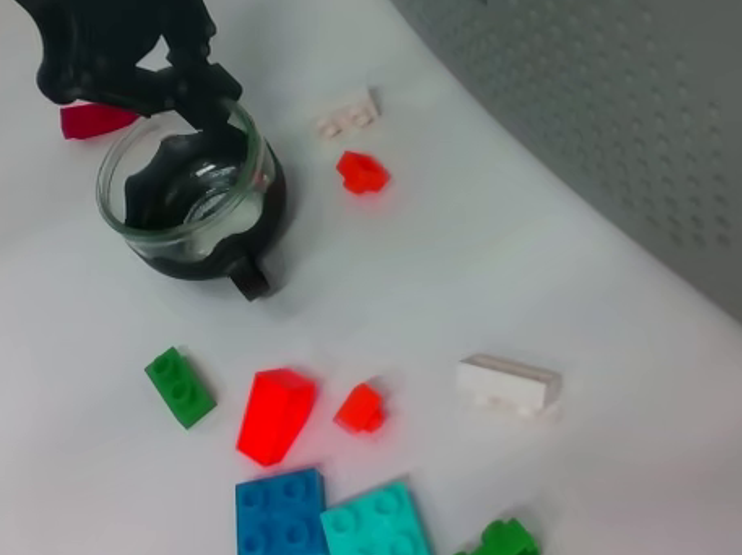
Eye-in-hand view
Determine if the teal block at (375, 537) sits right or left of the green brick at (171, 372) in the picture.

Right

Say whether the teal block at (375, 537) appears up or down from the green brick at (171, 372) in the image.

Down

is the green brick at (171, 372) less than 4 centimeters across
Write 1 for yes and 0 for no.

1

